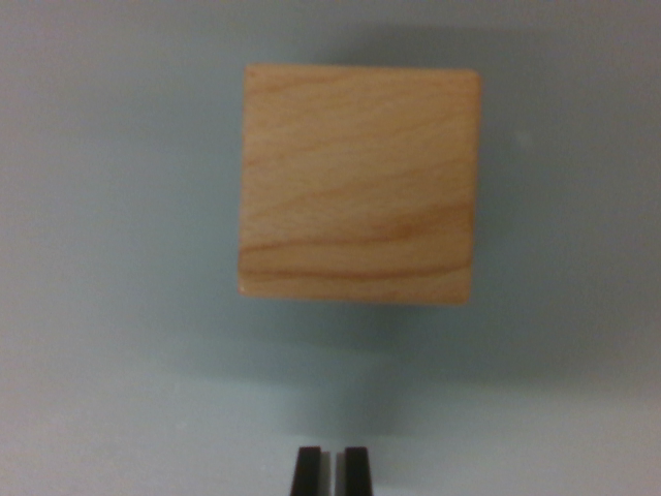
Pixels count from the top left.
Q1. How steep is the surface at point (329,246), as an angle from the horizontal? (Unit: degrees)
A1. 2

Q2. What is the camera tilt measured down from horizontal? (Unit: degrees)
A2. 88

